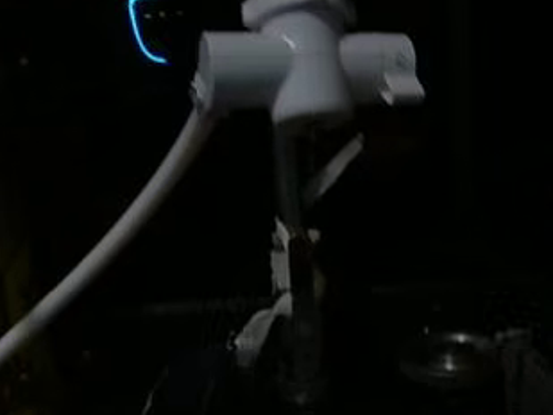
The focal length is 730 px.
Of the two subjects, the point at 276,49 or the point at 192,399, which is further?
the point at 276,49

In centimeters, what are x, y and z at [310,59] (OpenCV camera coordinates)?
(1.3, -5.5, 27.1)

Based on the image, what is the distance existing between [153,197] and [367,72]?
0.437 ft

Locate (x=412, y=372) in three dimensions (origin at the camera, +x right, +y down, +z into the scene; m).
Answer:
(0.094, 0.113, 0.480)

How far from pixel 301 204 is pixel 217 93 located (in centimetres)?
19.9

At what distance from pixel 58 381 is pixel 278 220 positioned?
0.601 ft

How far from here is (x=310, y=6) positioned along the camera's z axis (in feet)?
0.903

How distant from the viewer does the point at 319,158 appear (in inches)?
19.07

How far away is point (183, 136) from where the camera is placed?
0.334 m

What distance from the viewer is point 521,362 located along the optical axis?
9.9 cm

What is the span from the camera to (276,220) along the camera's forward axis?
1.518 feet

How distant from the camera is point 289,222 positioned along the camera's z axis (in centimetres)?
45.4

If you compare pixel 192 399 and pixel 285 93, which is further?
pixel 285 93

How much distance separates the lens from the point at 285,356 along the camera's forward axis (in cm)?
47.1

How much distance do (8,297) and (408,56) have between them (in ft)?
0.933

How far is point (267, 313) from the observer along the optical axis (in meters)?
0.452
